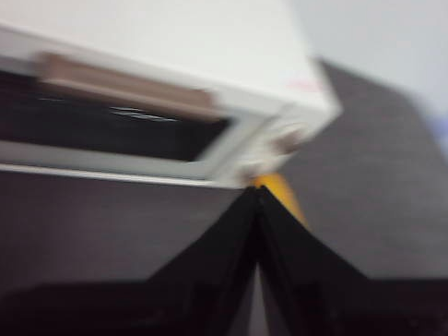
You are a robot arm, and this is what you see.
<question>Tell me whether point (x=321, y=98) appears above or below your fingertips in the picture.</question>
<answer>Point (x=321, y=98) appears above the fingertips in the picture.</answer>
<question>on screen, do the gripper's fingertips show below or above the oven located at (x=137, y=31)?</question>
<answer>In the frame, the gripper's fingertips are below the oven located at (x=137, y=31).</answer>
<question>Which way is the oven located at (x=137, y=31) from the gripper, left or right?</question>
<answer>Left, that's it.</answer>
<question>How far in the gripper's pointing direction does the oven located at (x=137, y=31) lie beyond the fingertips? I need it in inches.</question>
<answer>Around 8.7 in to go.</answer>
